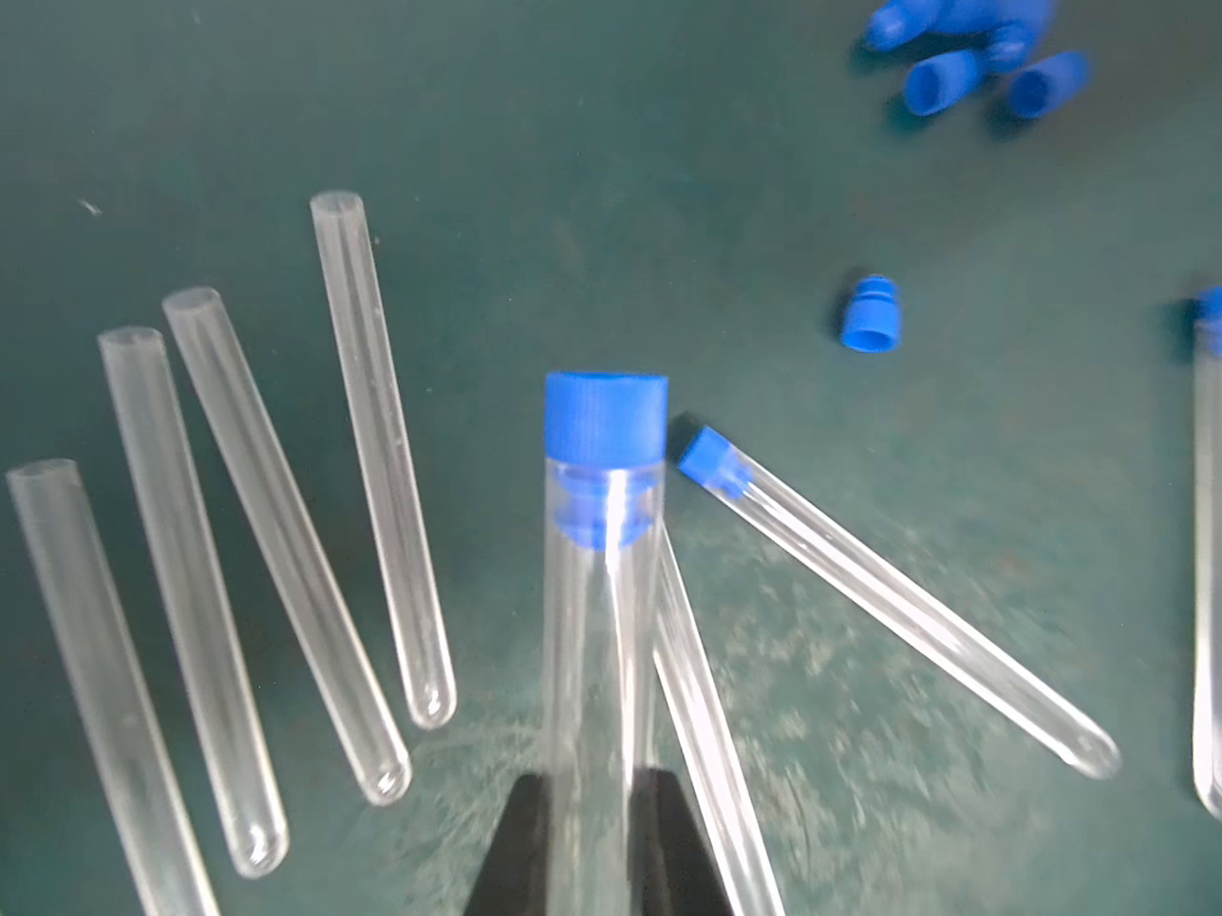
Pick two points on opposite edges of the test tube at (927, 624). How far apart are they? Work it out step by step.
Real size ≈ 17.0 cm
Edge pixels: (690, 445), (1118, 769)
Apparent size = √((1118 - 690)² + (769 - 445)²) = 537 px
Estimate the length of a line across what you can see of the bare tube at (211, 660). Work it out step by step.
Real size ≈ 15.4 cm
Edge pixels: (126, 328), (266, 872)
Apparent size = √((266 - 126)² + (872 - 328)²) = 562 px
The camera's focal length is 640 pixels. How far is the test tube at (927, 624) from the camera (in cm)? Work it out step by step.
Distance = focal length × real size / apparent size = 640 × 17.0 / 537 = 20.3 cm
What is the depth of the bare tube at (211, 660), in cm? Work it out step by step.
Distance = focal length × real size / apparent size = 640 × 15.4 / 562 = 17.5 cm
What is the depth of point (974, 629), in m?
0.203
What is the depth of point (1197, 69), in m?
0.224
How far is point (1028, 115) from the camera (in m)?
0.214
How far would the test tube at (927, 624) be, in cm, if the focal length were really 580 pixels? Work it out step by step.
Distance = focal length × real size / apparent size = 580 × 17.0 / 537 = 18.4 cm
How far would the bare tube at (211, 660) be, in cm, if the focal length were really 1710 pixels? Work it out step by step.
Distance = focal length × real size / apparent size = 1710 × 15.4 / 562 = 46.9 cm
